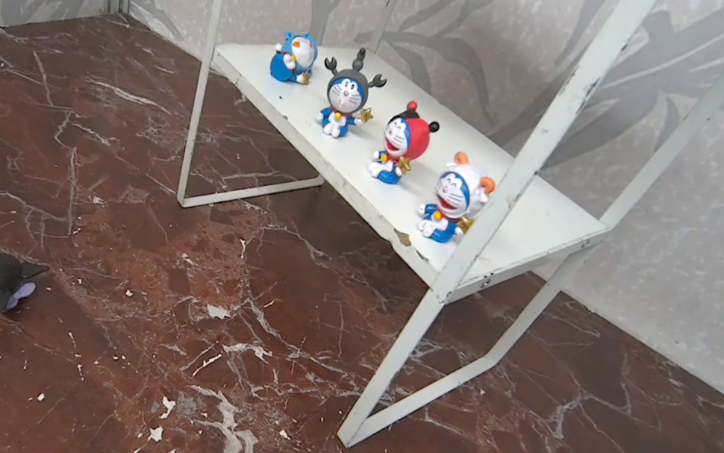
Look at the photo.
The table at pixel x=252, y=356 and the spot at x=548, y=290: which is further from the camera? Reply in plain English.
Comparing the table at pixel x=252, y=356 with the spot at x=548, y=290, the object at greater depth is the spot at x=548, y=290.
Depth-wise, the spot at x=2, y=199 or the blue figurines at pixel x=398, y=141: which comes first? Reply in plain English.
Looking at the spot at x=2, y=199 and the blue figurines at pixel x=398, y=141, what sits nearer the lens is the blue figurines at pixel x=398, y=141.
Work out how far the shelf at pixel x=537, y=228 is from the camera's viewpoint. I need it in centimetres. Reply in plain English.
The shelf at pixel x=537, y=228 has a depth from the camera of 39.0 centimetres.
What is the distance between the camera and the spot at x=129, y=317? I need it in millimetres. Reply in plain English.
The spot at x=129, y=317 has a depth from the camera of 383 millimetres.
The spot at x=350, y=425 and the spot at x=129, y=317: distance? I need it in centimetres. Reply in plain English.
The 3D distance between the spot at x=350, y=425 and the spot at x=129, y=317 comes to 19.4 centimetres.
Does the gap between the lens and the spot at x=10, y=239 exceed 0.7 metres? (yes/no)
No.
